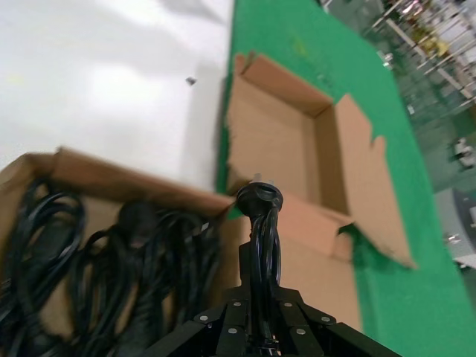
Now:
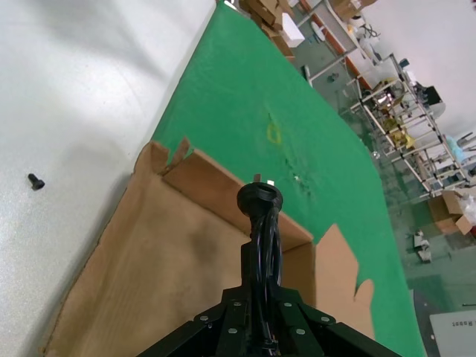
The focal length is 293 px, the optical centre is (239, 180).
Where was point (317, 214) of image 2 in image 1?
[338, 98]
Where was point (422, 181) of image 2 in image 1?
[462, 88]
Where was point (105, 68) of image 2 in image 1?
[195, 22]
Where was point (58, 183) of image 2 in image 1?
[198, 81]
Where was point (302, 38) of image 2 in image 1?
out of view
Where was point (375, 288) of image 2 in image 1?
[388, 146]
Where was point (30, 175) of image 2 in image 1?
[188, 79]
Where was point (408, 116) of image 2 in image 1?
[440, 20]
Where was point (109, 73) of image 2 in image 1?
[198, 24]
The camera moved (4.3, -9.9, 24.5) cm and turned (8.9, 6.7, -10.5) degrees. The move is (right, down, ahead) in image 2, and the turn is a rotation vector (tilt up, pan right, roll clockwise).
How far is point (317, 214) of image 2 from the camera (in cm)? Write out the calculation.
In image 1: (338, 98)
Lens distortion: small
Corrected for the turn = (338, 98) rotated by (-8.9, -6.7, 10.5) degrees = (308, 162)
Disparity in y = 162 - 214 = -52 px
Pixels from centre = 162 - 180 = -18 px
Depth = (focal length * move down - pixels from centre * move ahead) / disparity = (293 * (-9.9) - (-18) * 24.5) / (-52) = (-2900.7 - (-441)) / (-52) = -2459.7 / (-52) = 47.3 cm
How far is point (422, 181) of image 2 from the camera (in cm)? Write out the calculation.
In image 1: (462, 88)
Lens distortion: small
Corrected for the turn = (462, 88) rotated by (-8.9, -6.7, 10.5) degrees = (415, 175)
Disparity in x = 415 - 422 = -7 px, too small to triangulate
Depth by eye ~ 496.1 cm
